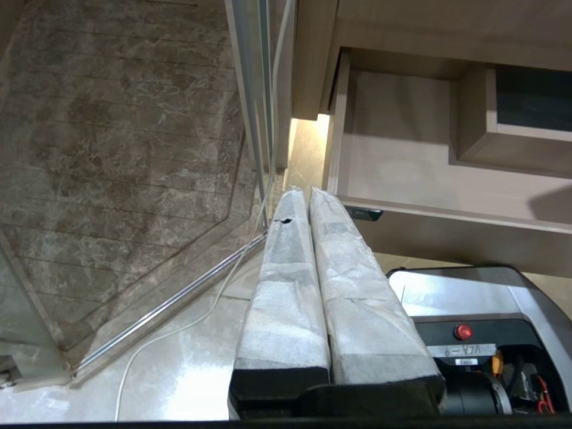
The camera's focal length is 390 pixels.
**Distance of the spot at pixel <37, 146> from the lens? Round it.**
103 cm.

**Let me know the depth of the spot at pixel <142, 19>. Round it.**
118 cm.

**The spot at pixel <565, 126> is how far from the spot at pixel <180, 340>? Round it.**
99 cm.

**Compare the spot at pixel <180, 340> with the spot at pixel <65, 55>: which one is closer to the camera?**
The spot at pixel <180, 340>.

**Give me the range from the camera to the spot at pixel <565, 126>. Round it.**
85 cm.

